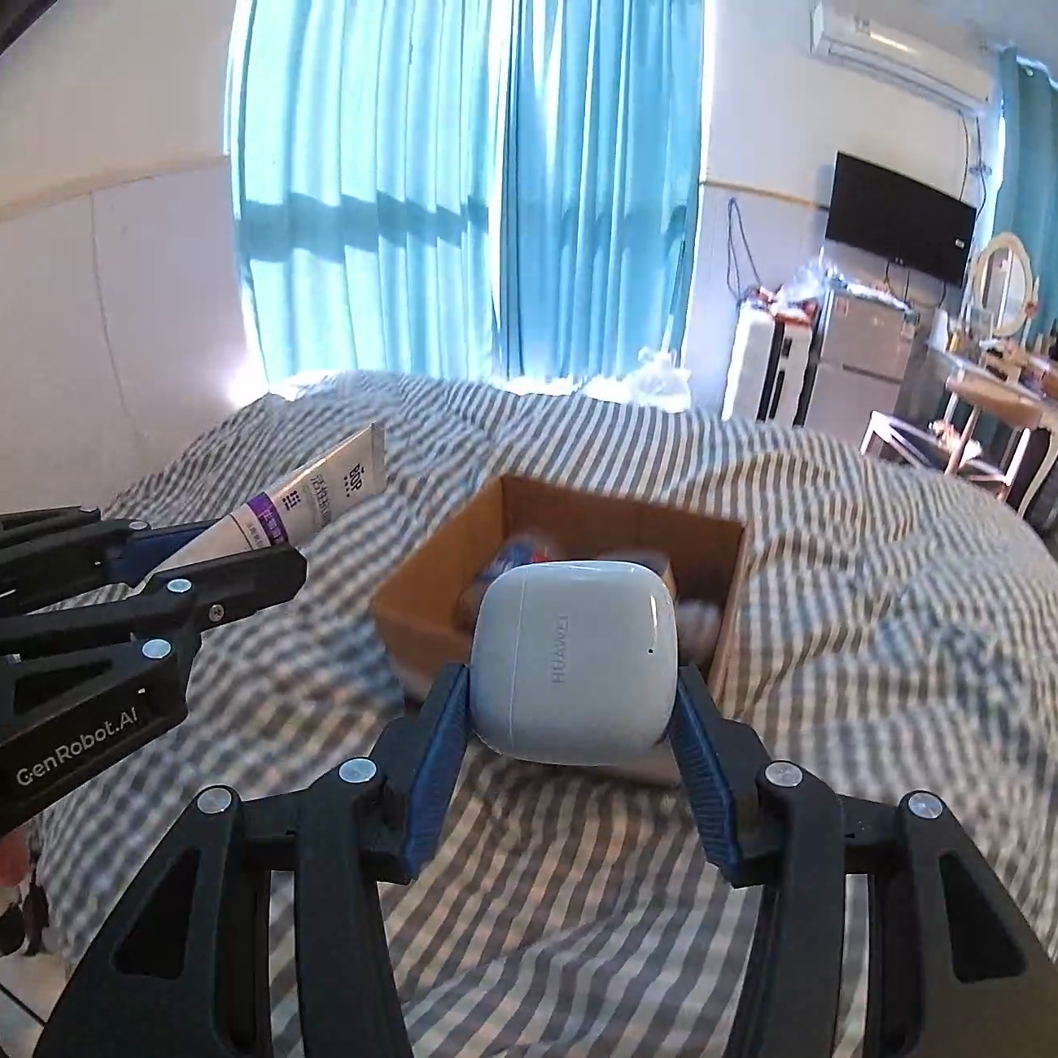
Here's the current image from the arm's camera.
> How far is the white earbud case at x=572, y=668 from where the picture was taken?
Maybe 107 millimeters.
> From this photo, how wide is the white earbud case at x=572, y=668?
roughly 47 millimeters
